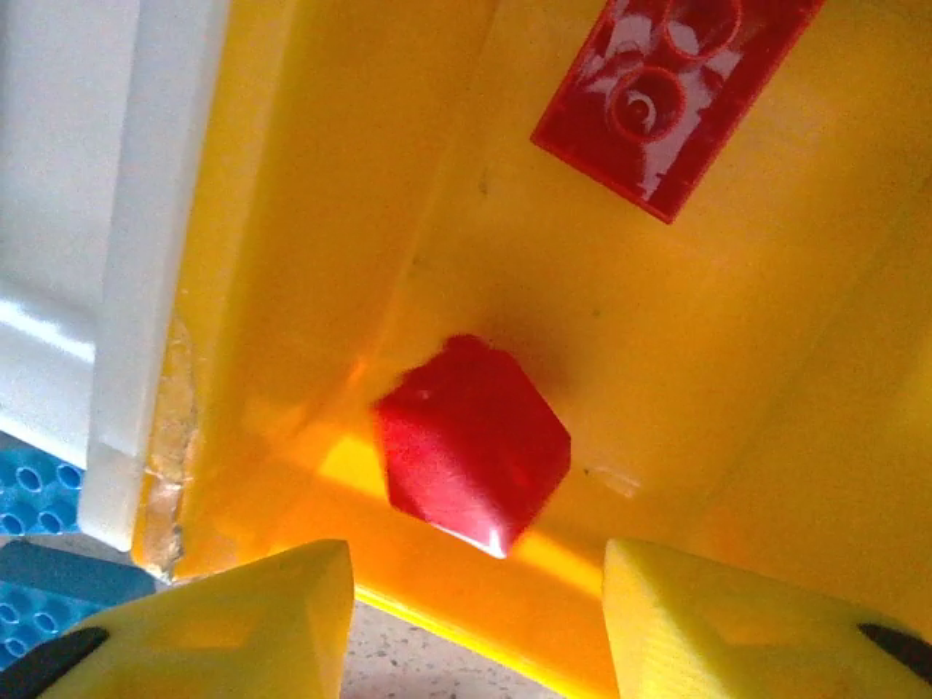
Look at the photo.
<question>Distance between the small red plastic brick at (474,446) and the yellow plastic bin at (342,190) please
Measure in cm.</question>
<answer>Close to 5.6 cm.</answer>
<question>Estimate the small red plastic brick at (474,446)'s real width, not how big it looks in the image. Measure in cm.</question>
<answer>Looks like 4.1 cm.</answer>
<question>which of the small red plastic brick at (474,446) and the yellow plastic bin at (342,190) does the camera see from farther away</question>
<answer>The small red plastic brick lies farther out.</answer>
